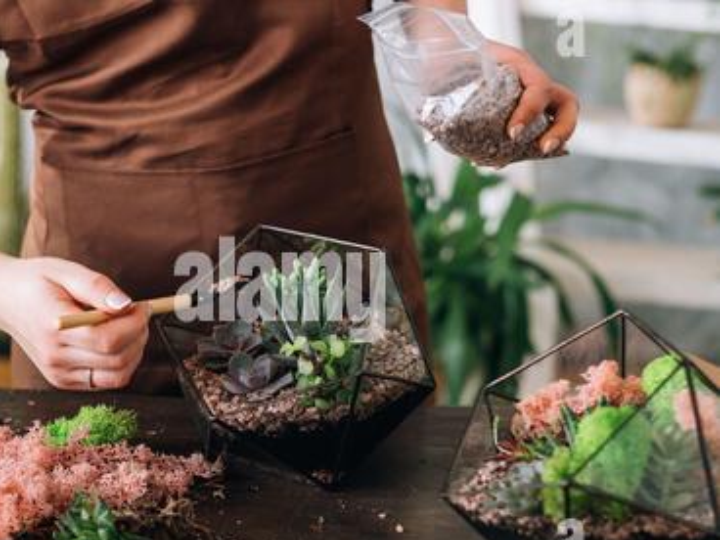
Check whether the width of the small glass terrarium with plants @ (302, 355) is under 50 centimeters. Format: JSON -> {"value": true}
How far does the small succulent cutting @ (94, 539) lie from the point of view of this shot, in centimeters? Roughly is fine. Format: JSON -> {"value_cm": 137}
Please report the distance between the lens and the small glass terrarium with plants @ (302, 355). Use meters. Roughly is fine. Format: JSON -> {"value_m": 1.44}
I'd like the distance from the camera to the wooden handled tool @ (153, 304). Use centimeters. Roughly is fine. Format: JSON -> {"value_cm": 153}
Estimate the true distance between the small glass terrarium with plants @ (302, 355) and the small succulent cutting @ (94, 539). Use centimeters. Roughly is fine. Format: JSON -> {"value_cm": 20}
